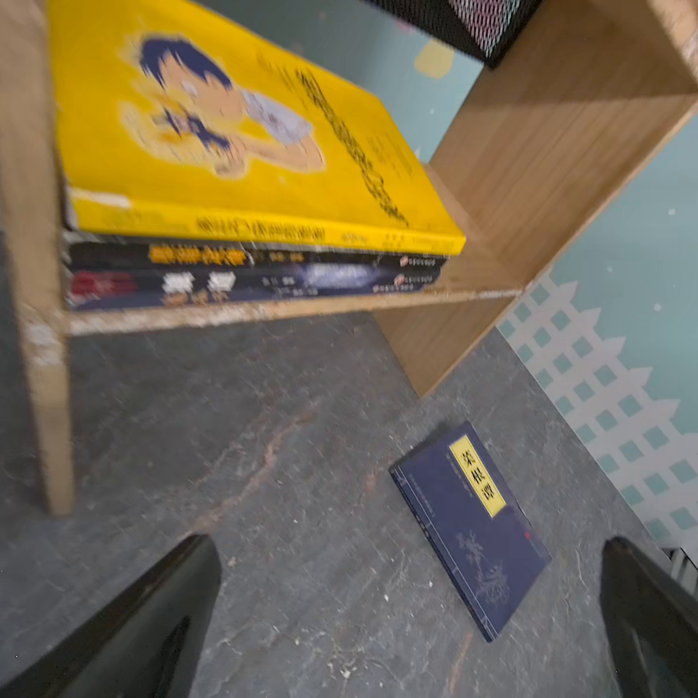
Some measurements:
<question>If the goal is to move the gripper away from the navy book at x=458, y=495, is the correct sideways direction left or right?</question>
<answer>left</answer>
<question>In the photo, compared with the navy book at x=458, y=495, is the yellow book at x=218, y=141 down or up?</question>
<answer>up</answer>
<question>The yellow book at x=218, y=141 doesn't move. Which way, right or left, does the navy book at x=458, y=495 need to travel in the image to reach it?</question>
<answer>left</answer>
